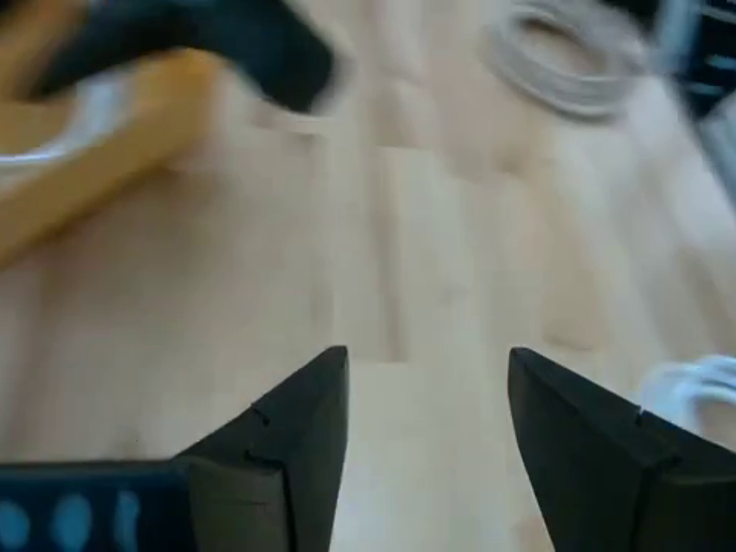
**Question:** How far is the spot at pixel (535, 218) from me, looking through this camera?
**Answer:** About 354 millimetres.

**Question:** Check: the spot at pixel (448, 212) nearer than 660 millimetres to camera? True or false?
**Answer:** True.

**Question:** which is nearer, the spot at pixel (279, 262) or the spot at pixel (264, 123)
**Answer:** The spot at pixel (279, 262).

